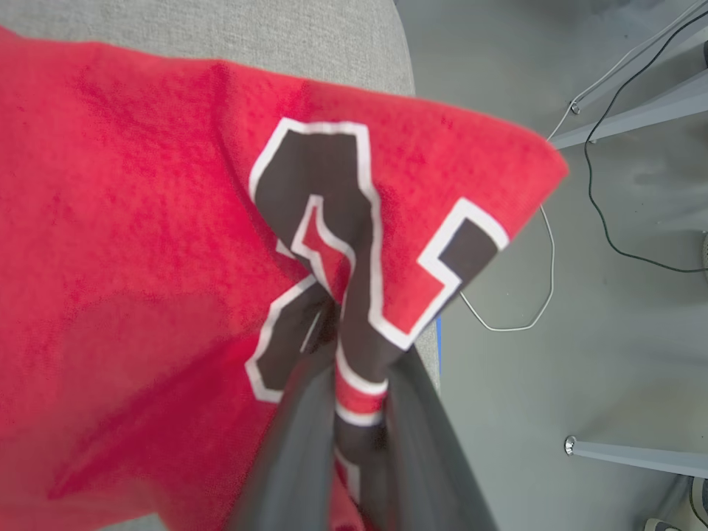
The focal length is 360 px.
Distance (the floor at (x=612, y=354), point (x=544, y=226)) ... 441 millimeters.
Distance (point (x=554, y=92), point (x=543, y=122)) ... 120 millimeters.
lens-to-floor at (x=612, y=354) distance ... 1026 millimeters.
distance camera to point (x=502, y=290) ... 869 millimeters.
